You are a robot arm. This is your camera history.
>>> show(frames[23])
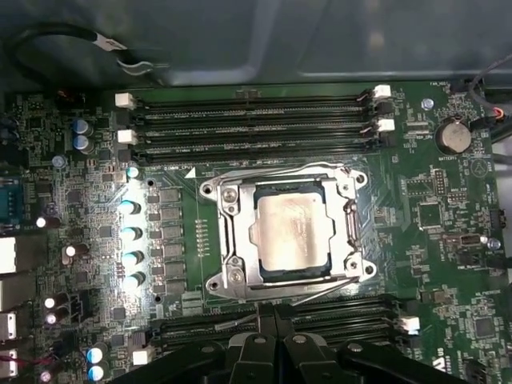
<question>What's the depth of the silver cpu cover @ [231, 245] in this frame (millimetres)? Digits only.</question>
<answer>181</answer>
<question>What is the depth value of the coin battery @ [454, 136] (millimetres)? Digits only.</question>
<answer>201</answer>
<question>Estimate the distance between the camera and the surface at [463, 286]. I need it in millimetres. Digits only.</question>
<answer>201</answer>
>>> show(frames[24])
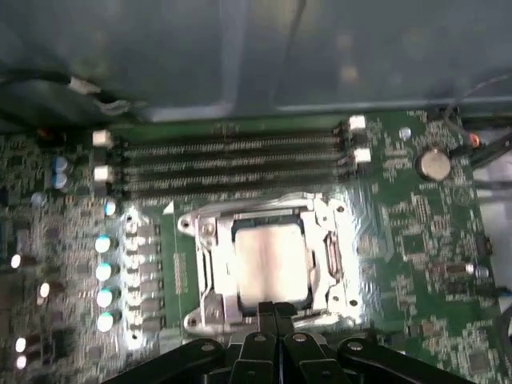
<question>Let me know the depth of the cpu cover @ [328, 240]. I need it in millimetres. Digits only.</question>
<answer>187</answer>
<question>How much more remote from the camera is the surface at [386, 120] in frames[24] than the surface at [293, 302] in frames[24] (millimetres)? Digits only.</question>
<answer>31</answer>
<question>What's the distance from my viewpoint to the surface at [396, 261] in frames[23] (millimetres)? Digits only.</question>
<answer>196</answer>
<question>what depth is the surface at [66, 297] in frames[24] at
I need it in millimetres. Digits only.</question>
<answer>173</answer>
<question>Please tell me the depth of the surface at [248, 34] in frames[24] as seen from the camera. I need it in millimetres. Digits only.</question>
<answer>125</answer>
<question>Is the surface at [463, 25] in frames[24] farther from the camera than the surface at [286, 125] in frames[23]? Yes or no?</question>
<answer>no</answer>
